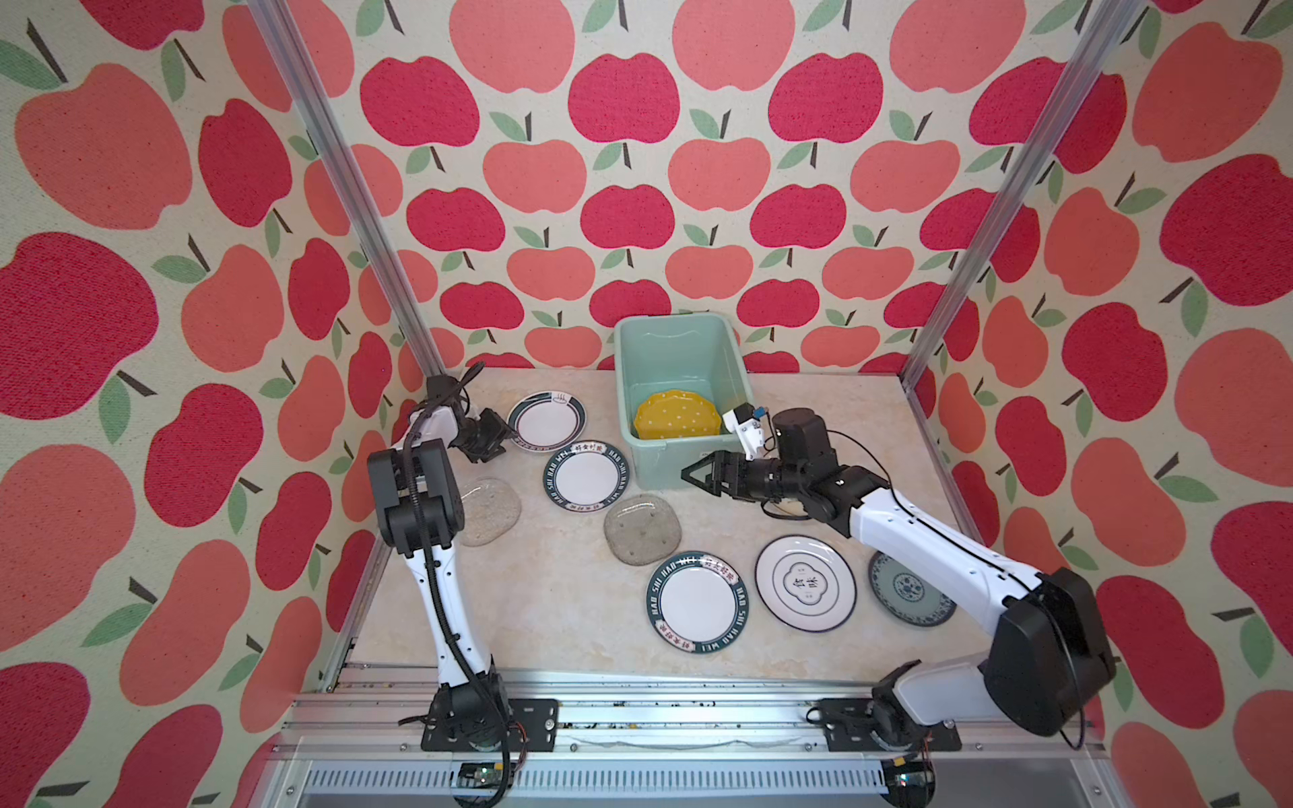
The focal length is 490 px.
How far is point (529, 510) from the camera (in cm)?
99.7
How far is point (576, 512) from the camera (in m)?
0.981
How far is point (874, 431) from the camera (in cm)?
114.0
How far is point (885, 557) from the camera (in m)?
0.925
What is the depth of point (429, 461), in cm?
63.2
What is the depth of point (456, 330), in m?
1.169
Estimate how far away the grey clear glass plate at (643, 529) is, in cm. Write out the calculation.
True span ≈ 14.9 cm
Opposite edges: (605, 529), (681, 529)
Apparent span = 681 - 605 = 76 px
Depth = focal length * true span / apparent span = 490 * 14.9 / 76 = 96.1 cm
